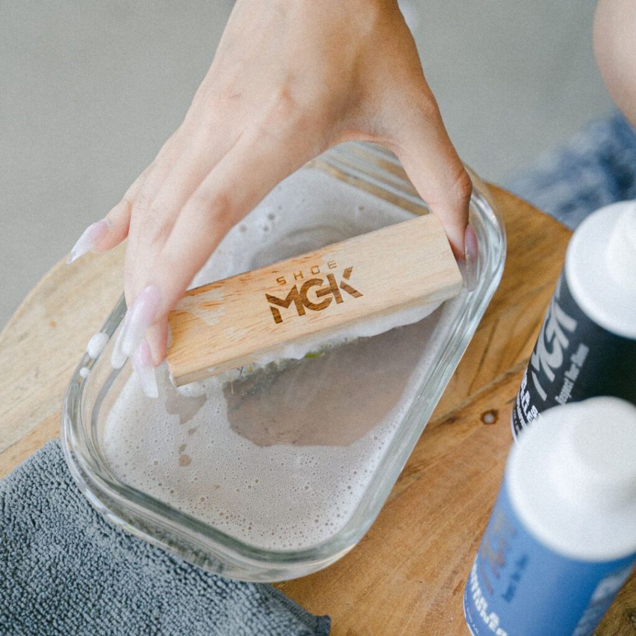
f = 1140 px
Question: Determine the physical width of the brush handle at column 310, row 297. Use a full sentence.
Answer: The span of the brush handle at column 310, row 297 from edge to edge is 3.3 cm.

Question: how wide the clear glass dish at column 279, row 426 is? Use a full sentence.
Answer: The width across the clear glass dish at column 279, row 426 works out to 13.8 cm.

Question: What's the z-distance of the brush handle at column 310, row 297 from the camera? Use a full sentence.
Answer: The estimated depth of the brush handle at column 310, row 297 from the camera is 45.6 cm.

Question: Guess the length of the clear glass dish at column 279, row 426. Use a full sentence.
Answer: Measured along its longest side, the clear glass dish at column 279, row 426 is about 19.8 cm.

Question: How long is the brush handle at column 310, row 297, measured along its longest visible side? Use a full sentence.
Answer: The true length of the brush handle at column 310, row 297, not its pixel size, is 12.1 cm.

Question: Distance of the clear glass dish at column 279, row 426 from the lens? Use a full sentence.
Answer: The estimated depth of the clear glass dish at column 279, row 426 from the camera is 47.8 cm.

